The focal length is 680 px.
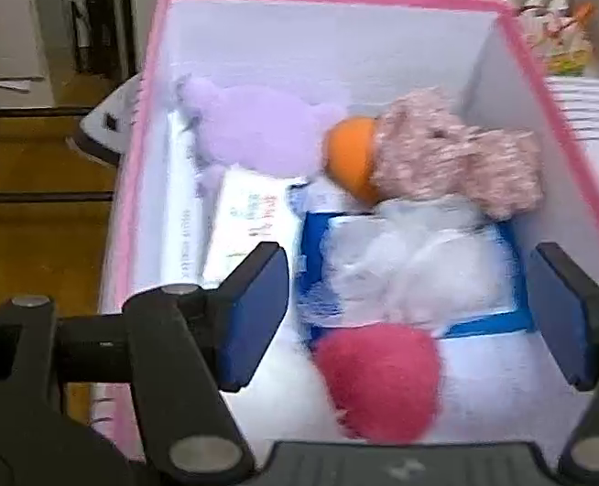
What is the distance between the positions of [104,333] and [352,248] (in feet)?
0.737

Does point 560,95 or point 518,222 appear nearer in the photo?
point 518,222

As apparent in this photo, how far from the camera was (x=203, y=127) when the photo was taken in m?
0.389

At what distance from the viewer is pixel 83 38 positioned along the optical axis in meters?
1.368

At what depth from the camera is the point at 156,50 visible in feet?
1.071

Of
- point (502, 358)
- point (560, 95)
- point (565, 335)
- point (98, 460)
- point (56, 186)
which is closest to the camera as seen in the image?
point (98, 460)

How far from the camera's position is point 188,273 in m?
0.366

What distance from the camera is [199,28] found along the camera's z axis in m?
0.378

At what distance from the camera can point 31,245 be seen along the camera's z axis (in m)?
1.139

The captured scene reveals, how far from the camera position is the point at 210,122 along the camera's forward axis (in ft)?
1.273

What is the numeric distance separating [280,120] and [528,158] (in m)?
0.143

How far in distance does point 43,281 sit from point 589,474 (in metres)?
1.143

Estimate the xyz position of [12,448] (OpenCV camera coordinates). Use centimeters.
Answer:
(-3.0, 2.2, 6.5)

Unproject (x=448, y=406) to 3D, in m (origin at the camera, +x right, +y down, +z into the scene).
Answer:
(0.071, 0.084, 0.332)

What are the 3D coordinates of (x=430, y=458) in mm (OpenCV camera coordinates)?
(11, 20, 60)

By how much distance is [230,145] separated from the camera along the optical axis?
0.382 metres

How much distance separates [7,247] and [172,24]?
0.885 m

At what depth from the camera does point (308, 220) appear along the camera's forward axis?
1.233 feet

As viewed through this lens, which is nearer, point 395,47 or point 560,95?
point 395,47

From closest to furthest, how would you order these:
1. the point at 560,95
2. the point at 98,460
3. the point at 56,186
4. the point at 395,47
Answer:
the point at 98,460
the point at 395,47
the point at 560,95
the point at 56,186

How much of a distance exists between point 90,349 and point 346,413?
22.8 cm

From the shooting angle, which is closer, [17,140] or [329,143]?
[329,143]

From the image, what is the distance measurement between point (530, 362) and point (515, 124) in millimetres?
134
